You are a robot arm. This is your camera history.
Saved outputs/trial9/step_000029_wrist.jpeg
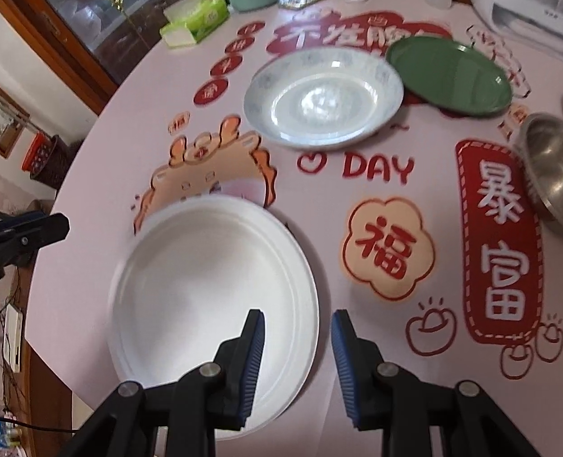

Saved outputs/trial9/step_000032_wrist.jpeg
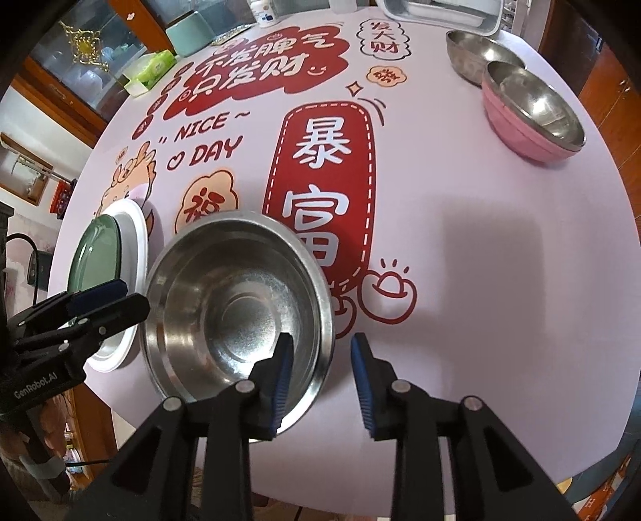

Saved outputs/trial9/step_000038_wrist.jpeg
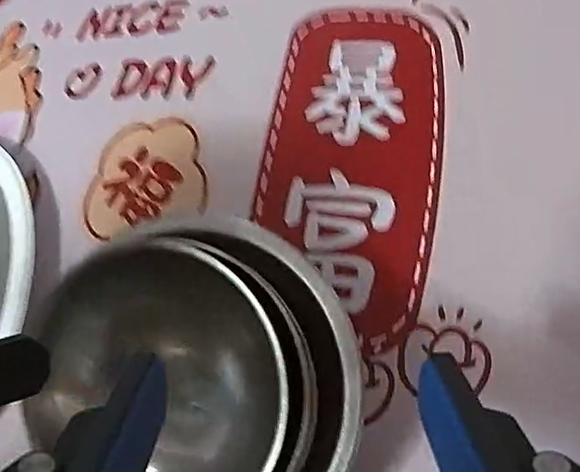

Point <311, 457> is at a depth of 6.9 inches.
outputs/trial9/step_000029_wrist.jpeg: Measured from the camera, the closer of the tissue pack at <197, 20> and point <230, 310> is point <230, 310>.
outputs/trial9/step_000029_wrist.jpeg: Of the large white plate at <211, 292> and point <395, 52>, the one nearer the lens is the large white plate at <211, 292>.
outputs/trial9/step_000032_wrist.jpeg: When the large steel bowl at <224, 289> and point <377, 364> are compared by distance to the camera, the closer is point <377, 364>.
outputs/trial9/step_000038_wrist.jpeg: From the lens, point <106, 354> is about 7.3 inches away.
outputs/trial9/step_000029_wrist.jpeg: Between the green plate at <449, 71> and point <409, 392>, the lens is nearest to point <409, 392>.
